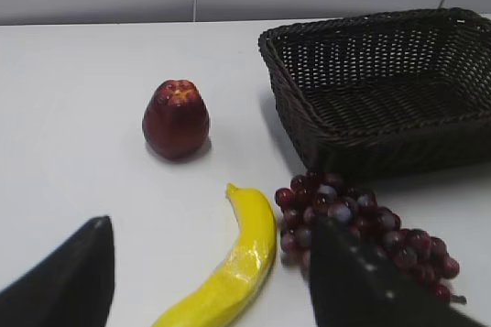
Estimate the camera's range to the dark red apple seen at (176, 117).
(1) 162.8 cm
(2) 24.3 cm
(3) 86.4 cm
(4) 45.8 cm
(4) 45.8 cm
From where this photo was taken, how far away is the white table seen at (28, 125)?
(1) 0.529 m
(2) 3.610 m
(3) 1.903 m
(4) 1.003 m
(1) 0.529 m
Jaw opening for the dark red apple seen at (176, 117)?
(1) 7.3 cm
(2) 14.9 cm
(1) 7.3 cm
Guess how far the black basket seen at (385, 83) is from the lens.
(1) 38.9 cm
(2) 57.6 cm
(2) 57.6 cm
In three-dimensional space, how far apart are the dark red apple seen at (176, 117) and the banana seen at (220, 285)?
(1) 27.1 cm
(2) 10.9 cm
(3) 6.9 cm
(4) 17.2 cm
(4) 17.2 cm
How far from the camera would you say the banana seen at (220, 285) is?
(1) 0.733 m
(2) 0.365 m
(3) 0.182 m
(2) 0.365 m
